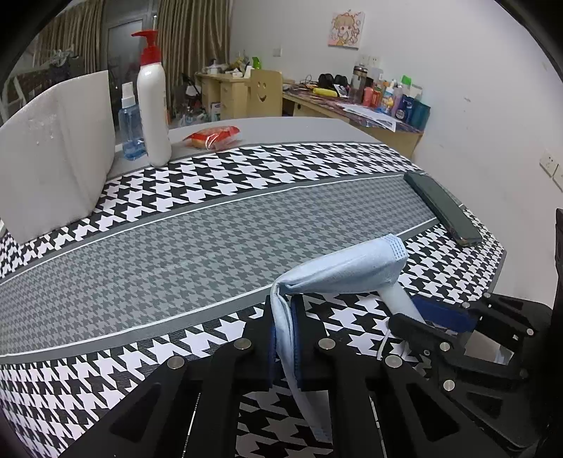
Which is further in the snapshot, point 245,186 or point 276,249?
point 245,186

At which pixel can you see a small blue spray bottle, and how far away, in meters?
(129, 123), 0.229 meters

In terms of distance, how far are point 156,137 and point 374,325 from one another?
0.314 meters

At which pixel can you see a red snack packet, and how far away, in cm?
(213,136), 28.1 cm

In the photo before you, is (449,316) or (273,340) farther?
(449,316)

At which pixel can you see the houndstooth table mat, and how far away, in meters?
(176, 247), 0.166 meters

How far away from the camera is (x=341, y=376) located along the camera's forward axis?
0.060 meters

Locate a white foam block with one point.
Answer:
[56,152]

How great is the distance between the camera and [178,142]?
0.309 metres

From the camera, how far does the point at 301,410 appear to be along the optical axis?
0.094 meters

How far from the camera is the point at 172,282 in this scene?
144 mm

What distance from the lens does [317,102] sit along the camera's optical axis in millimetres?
690

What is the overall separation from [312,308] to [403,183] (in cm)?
27.7

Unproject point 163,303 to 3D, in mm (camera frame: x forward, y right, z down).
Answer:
(131, -83, 41)

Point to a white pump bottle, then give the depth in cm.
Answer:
[153, 102], 18.5 cm

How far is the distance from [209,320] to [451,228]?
0.979 feet

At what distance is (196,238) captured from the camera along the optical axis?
175 millimetres

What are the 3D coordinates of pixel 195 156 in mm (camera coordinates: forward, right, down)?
(276, -126, -127)

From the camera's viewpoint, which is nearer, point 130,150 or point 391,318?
point 391,318

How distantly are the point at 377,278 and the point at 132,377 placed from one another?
16.6 centimetres

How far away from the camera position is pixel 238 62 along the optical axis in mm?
1911

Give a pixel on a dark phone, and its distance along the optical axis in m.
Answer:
[443, 208], 0.251 m

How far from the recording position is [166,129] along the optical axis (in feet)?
0.749
